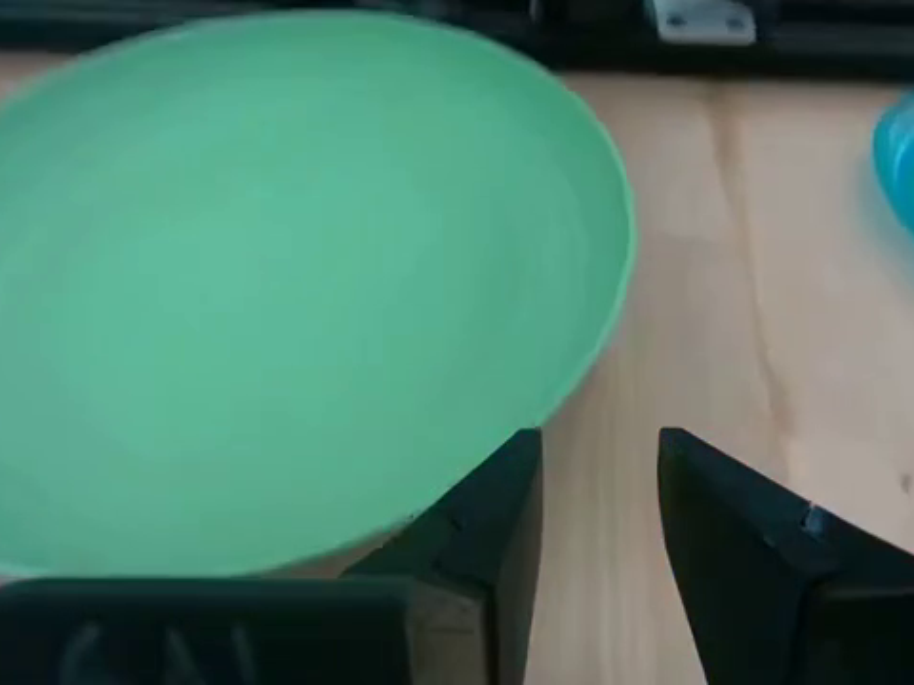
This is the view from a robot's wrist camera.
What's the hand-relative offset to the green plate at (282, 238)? left by 11.3 centimetres, then up by 0.9 centimetres, then forward by 15.0 centimetres
